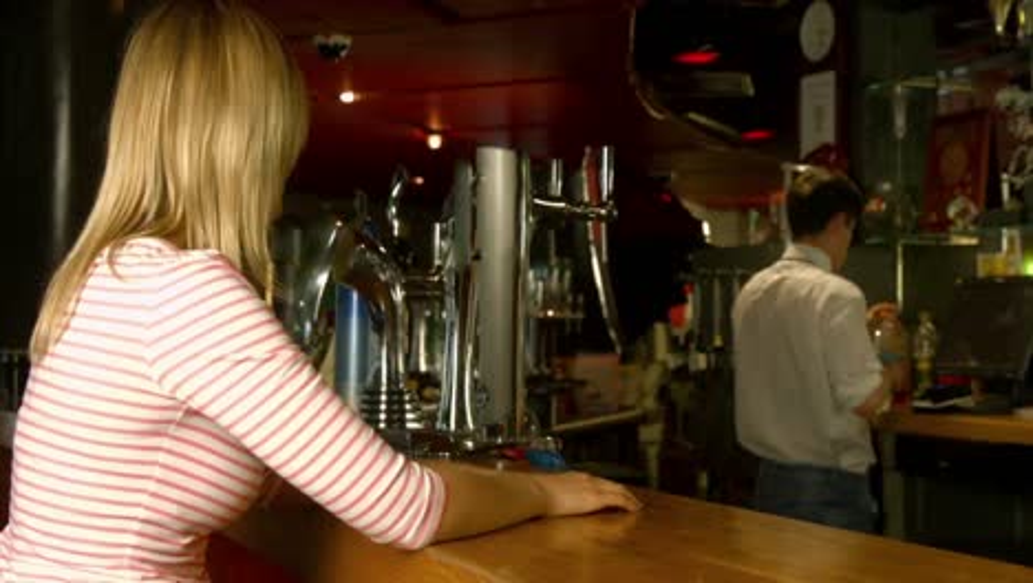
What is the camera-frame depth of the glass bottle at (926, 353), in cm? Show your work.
Edges: (923, 310), (923, 394)
Physical size parallel to the image plane ≈ 27.8 cm
Size in the image = 394 − 310 = 84 px
Focal length ≈ 1140 px
Distance = focal length × physical size ÷ size in the image = 1140 × 27.8 ÷ 84 = 377.3 cm
